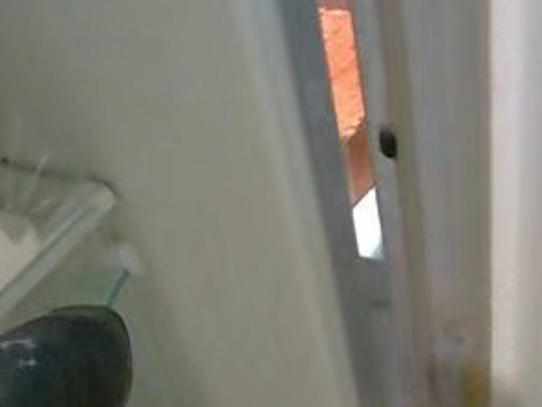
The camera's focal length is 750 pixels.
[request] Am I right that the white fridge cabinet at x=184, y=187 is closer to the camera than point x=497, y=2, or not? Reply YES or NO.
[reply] NO.
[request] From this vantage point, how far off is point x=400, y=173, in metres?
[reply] Estimated at 0.225 metres.
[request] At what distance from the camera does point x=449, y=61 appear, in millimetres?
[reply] About 194 millimetres.
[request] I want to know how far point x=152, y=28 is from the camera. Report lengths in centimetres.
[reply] About 23.2 centimetres from the camera.
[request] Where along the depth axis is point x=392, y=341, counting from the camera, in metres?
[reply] Depth: 0.287 metres.
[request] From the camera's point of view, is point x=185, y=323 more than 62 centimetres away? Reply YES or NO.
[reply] NO.
